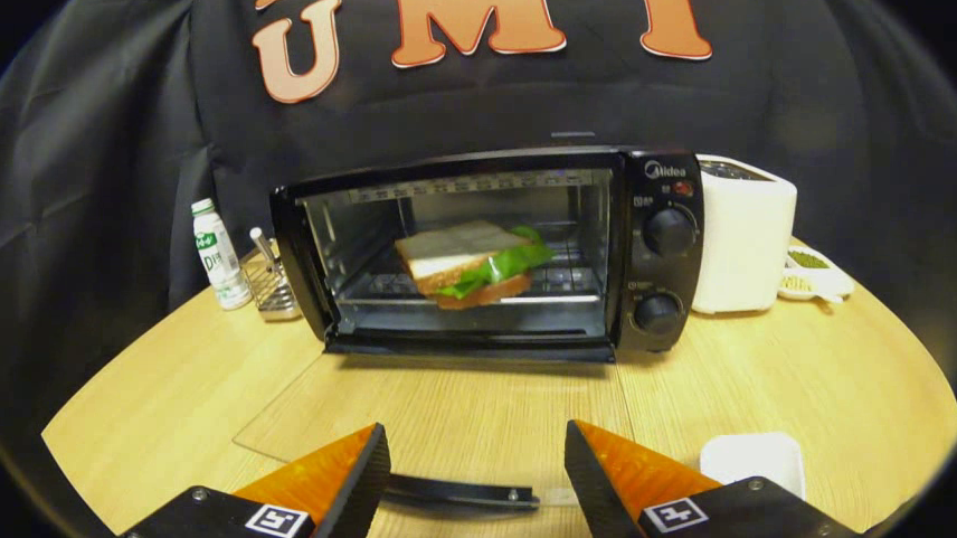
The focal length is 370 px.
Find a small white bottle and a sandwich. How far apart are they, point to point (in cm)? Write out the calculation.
Small white bottle: at (209, 233), depth ≈ 40.8 cm
Sandwich: at (467, 261), depth ≈ 26.3 cm
Difference in the image plane ≈ 36.5 cm
Depth difference = 40.8 − 26.3 = 14.5 cm
Total distance = √(difference in the image plane² + depth difference²) = √(36.5² + 14.5²) = 39.3 cm
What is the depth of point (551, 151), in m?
0.21
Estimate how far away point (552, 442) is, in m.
0.23
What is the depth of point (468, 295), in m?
0.26
